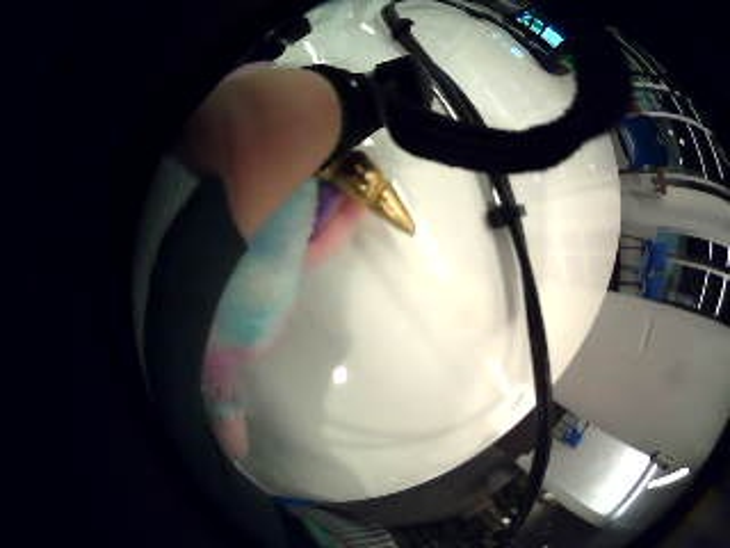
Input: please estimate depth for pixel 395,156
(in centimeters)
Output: Estimated at 7.1 cm.
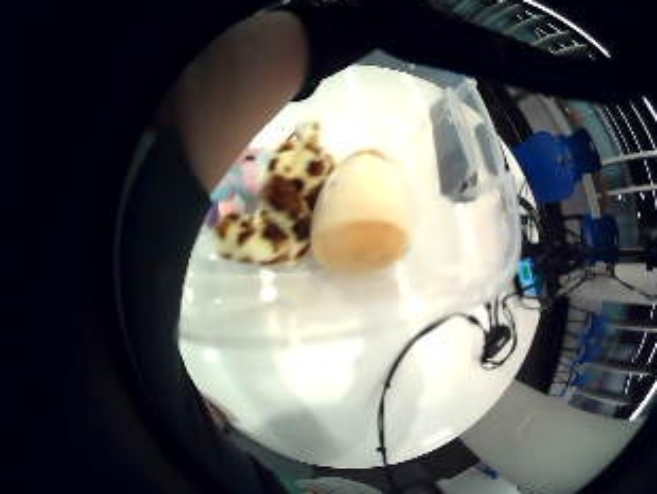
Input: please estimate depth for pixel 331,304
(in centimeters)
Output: Estimated at 23.3 cm.
